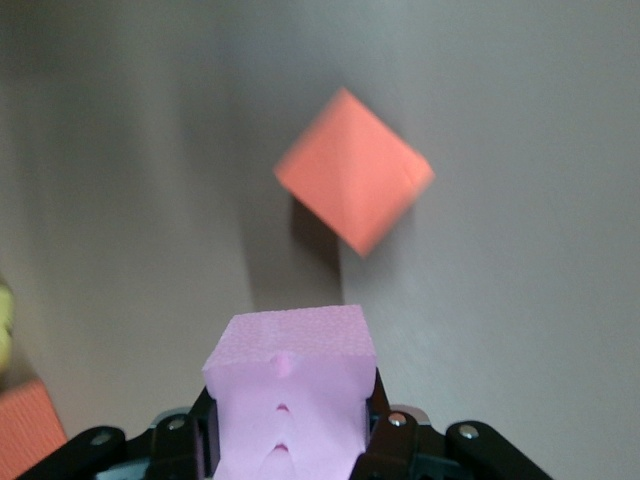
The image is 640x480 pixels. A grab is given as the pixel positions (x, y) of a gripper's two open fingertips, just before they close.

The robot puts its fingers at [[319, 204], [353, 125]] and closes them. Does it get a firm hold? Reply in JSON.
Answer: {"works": false, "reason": "too_narrow"}

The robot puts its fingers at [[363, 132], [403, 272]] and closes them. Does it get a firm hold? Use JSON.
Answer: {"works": false, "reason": "finger_hits_object"}

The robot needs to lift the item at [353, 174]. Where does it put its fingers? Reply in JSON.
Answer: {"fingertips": [[302, 132], [406, 225]]}

